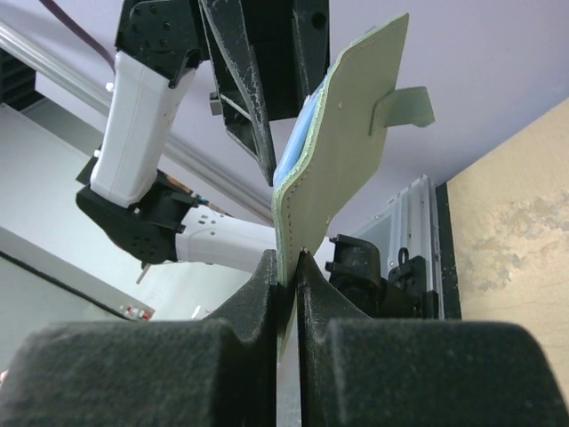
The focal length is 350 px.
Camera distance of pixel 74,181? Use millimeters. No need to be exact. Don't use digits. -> two thousand eight hundred eighty-four millimetres
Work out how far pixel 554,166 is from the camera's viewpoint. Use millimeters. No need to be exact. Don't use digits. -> four hundred twenty-seven millimetres
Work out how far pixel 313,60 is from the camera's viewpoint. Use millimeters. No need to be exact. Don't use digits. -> one hundred eighty-two millimetres
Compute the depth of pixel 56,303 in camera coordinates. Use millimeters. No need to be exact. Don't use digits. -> two thousand five hundred ninety-five millimetres
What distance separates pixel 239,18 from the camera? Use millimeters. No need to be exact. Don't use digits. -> one hundred seventy-eight millimetres
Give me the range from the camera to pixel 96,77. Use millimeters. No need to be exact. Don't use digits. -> six hundred ninety-six millimetres
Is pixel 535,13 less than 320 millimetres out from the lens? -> no
